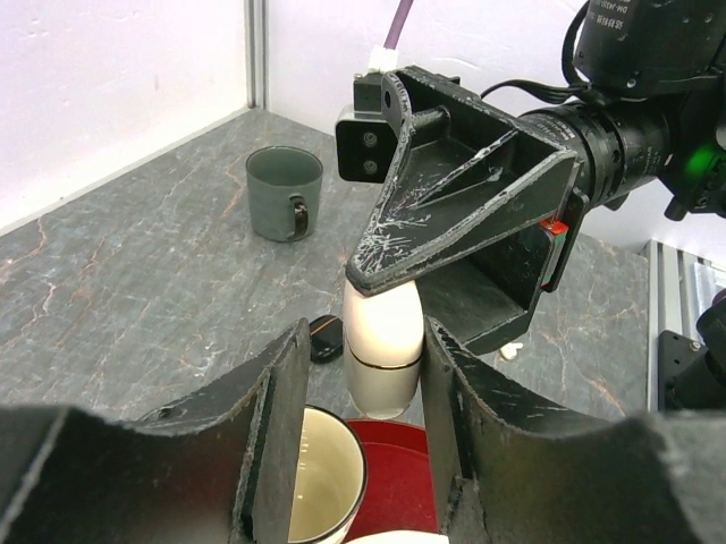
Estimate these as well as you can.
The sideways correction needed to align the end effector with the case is 6 mm to the right.
